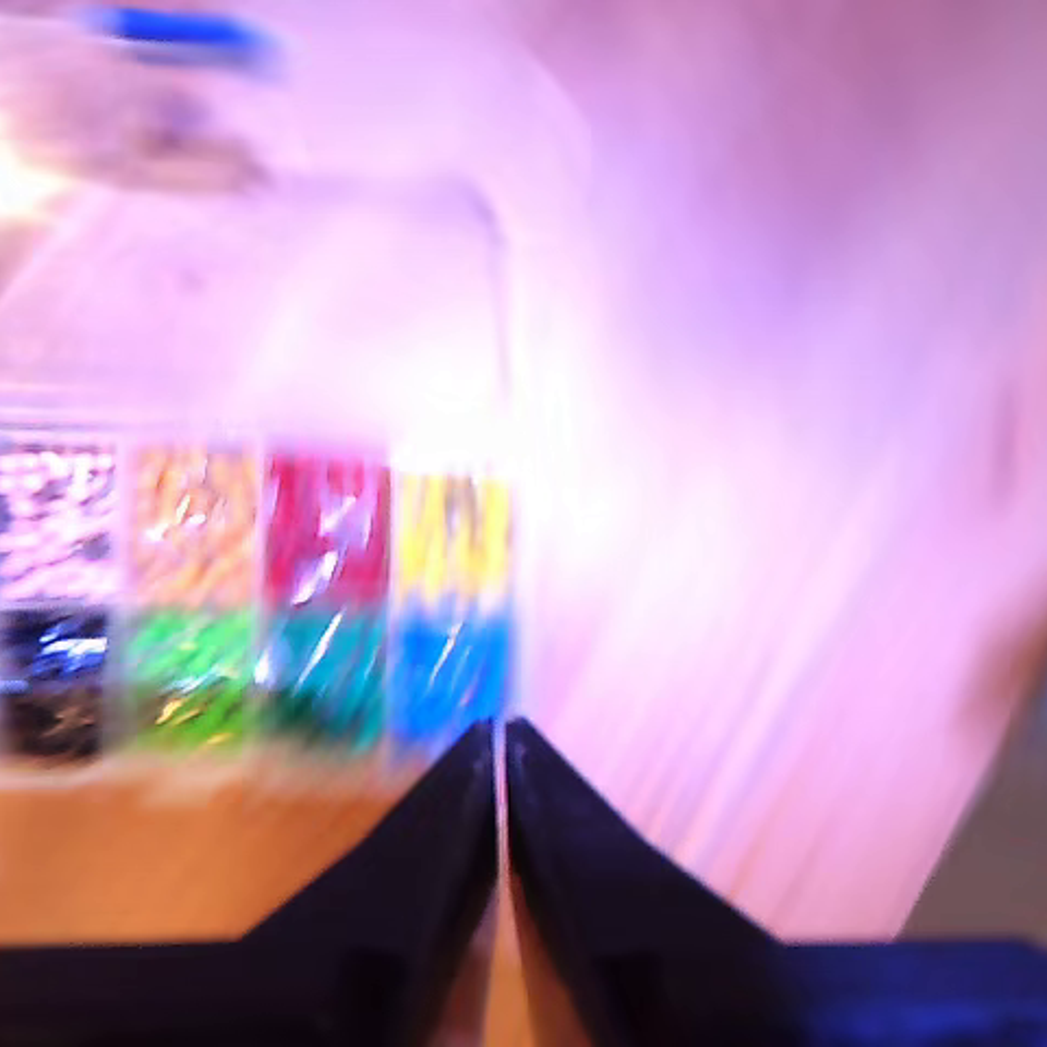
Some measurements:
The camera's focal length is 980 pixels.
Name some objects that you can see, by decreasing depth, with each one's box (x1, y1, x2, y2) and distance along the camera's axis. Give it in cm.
colorful bead: [395, 476, 510, 611]; 19.2 cm
colorful bead: [390, 617, 513, 746]; 19.1 cm
colorful bead: [264, 456, 390, 606]; 19.0 cm
colorful bead: [133, 449, 257, 606]; 18.8 cm
colorful bead: [255, 609, 384, 753]; 18.8 cm
colorful bead: [129, 611, 255, 750]; 18.6 cm

